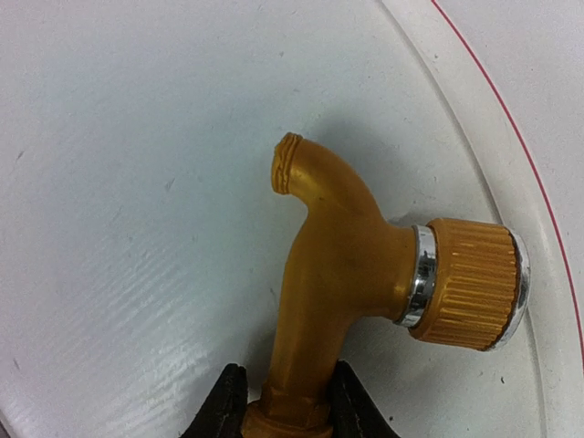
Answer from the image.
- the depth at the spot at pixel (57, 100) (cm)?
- Around 11.6 centimeters.
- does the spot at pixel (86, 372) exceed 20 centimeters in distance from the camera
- no
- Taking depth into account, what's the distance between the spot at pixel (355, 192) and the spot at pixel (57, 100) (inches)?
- They're about 5.6 inches apart.
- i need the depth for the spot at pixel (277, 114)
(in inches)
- Roughly 4.8 inches.
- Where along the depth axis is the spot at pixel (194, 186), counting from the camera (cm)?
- 11.2 centimeters, roughly.
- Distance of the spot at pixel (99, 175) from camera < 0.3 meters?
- yes
